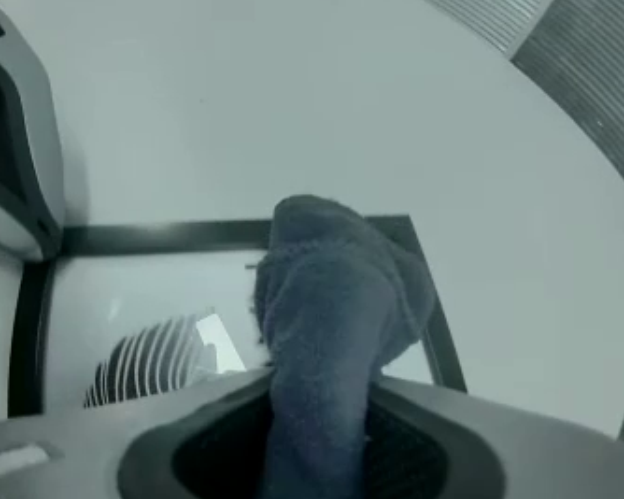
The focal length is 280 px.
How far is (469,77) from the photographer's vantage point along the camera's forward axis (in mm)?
350

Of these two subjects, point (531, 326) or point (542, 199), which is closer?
point (531, 326)

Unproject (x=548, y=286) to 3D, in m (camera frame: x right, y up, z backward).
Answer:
(0.199, -0.034, -0.200)

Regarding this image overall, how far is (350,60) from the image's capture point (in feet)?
0.884

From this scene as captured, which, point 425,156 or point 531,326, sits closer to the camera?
point 531,326

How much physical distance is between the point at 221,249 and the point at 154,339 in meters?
0.053

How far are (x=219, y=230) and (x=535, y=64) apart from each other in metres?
1.307

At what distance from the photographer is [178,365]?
0.366 feet

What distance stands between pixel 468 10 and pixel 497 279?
1.266 metres

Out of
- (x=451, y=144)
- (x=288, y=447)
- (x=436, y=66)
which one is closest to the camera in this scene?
(x=288, y=447)

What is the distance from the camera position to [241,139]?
0.180 metres

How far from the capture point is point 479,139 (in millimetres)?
268

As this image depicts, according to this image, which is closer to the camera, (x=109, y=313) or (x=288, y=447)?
(x=288, y=447)

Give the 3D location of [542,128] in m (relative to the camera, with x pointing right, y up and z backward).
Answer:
(0.370, 0.189, -0.357)

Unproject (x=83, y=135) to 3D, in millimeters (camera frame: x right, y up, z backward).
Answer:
(-152, 74, -149)

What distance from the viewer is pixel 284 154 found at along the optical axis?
0.184m

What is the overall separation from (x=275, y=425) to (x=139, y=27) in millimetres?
360

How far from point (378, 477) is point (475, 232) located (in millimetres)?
183

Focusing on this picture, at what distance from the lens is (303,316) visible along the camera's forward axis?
0.319 ft

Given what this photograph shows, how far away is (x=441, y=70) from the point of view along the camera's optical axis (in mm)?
330

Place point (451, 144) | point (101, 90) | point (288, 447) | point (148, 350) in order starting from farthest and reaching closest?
point (451, 144), point (101, 90), point (148, 350), point (288, 447)

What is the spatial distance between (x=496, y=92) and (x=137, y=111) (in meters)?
0.473

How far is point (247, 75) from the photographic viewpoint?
21.3cm
